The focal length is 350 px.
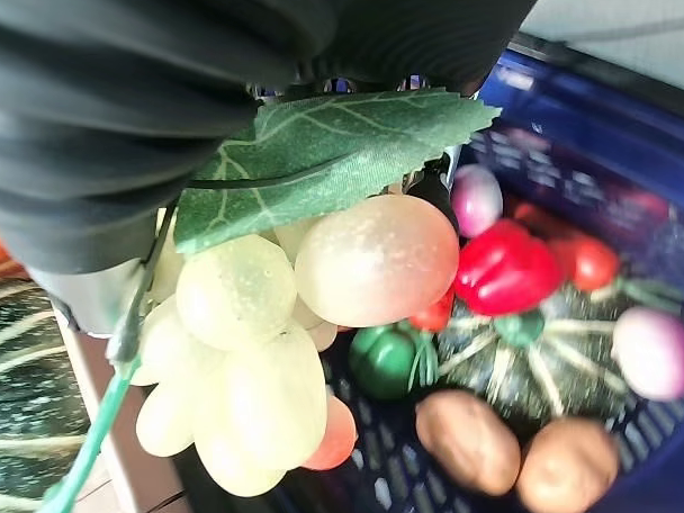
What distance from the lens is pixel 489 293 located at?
0.331 m

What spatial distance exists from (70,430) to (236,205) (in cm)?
24.4

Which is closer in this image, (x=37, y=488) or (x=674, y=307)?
(x=37, y=488)

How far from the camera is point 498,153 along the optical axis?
0.292m

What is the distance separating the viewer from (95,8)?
0.035 metres

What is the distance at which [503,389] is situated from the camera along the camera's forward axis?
0.358m

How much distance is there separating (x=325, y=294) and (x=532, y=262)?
0.299 m

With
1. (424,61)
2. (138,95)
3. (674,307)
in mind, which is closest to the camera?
(138,95)

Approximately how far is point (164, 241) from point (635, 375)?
0.394 m

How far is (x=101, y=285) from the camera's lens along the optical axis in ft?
0.240

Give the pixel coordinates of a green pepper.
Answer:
[384,359]

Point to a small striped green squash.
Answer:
(528, 366)

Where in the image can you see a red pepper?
(507, 266)

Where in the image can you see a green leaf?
(324, 151)

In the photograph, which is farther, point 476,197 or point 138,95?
point 476,197

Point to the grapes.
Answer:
(281, 321)

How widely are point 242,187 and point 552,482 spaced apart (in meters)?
0.374

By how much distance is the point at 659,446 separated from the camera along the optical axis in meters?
0.293

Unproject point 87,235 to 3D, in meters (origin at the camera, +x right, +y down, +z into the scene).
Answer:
(-0.043, -0.004, 0.059)

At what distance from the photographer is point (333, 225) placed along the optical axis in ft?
0.273

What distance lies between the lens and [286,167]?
3.15 inches

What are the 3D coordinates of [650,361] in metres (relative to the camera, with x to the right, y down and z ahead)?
(0.263, 0.090, 0.307)
